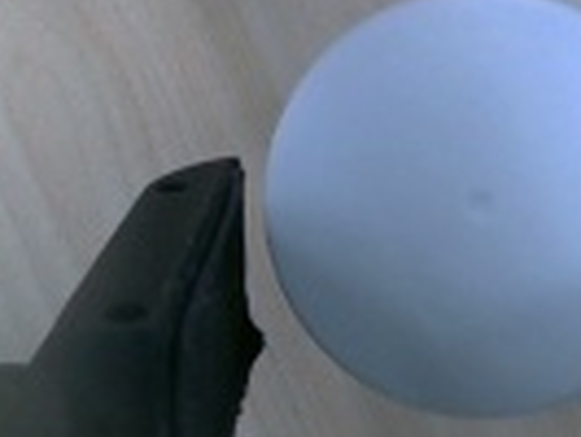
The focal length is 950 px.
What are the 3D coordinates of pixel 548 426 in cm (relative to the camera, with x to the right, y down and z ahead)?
(4.0, 3.2, 14.4)

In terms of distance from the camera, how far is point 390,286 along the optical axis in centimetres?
8.1

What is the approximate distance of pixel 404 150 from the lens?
0.263ft

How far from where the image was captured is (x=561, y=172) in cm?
7.8

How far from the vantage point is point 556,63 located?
79mm

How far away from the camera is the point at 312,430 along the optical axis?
0.490 ft

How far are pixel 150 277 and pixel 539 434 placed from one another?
8.5cm

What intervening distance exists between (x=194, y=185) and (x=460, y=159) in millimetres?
31

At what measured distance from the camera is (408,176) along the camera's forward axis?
8.0 centimetres

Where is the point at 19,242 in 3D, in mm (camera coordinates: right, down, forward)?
(-42, 4, 153)

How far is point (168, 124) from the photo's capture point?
147 mm

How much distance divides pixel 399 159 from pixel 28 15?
8.8cm

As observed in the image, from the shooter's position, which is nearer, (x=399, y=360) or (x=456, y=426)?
(x=399, y=360)

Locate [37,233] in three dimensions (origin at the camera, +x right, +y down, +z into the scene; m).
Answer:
(-0.039, 0.002, 0.152)

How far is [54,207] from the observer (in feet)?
0.50

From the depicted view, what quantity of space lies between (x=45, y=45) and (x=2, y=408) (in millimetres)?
90

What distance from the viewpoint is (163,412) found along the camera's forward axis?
0.07 m
